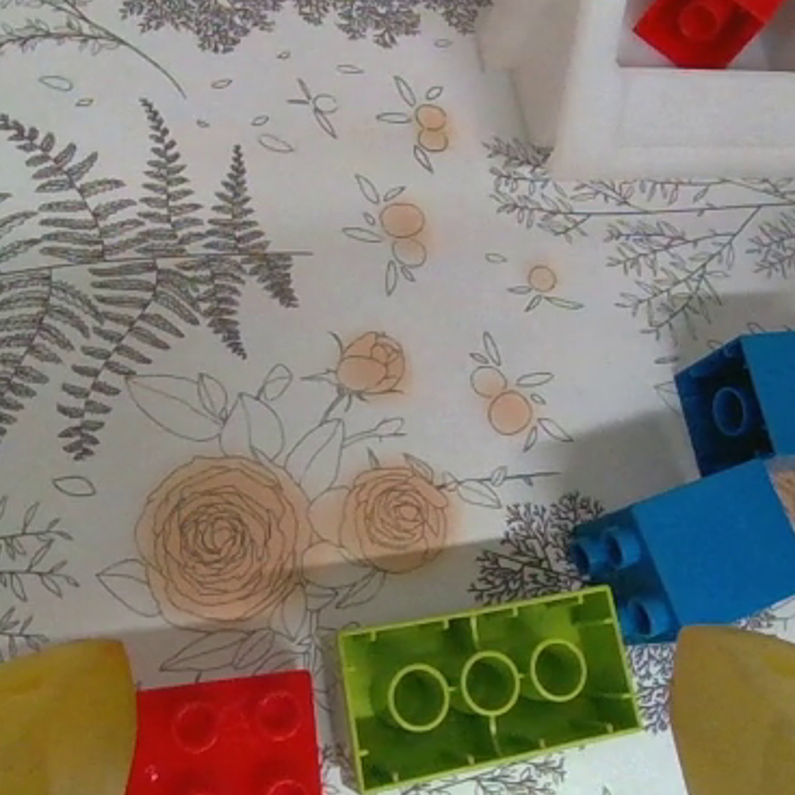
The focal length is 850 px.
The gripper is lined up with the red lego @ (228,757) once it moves 3.2 cm to the left and 6.7 cm down.
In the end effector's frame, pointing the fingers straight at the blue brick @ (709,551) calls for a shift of 7.1 cm to the right and 4.8 cm down.
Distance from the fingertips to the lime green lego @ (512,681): 9.6 cm.
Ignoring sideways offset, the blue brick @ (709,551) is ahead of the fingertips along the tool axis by 8.4 cm.
